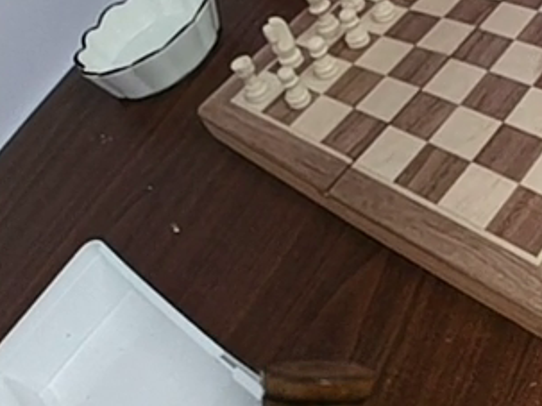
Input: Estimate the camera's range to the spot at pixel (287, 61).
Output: It's 40.3 centimetres away.
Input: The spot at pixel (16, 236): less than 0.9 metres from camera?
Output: Yep.
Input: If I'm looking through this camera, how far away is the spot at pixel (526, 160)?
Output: 28.2 centimetres from the camera.
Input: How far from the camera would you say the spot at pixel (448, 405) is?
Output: 25.5 centimetres, roughly.
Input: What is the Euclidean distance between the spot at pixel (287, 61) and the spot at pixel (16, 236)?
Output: Roughly 26.6 centimetres in a straight line.
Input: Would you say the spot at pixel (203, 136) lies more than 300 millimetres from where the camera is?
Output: Yep.
